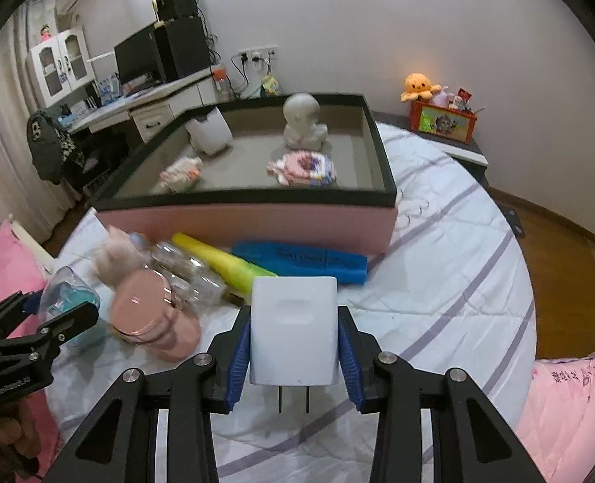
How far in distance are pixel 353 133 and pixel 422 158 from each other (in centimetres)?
10.2

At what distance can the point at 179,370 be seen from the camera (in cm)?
6.5

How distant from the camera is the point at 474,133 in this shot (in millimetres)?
1028

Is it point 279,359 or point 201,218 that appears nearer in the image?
point 279,359

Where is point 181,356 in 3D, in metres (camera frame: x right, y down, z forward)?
(-0.074, 0.072, 0.132)

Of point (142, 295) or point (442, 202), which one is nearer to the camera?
point (142, 295)

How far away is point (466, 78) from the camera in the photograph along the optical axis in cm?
83.0

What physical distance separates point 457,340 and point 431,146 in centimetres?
26.5

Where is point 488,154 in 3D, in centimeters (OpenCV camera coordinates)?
(113.7, -53.4, 107.2)

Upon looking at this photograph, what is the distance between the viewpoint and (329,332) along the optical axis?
0.098m

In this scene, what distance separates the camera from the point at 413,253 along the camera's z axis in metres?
0.177

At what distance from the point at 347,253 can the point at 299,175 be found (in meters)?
0.082

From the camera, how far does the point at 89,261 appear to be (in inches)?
7.89

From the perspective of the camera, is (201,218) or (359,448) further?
(201,218)

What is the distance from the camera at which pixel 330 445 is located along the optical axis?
97 mm

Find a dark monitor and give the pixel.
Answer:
(136, 61)

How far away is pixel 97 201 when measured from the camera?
0.181 m

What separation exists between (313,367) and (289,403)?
0.157 ft
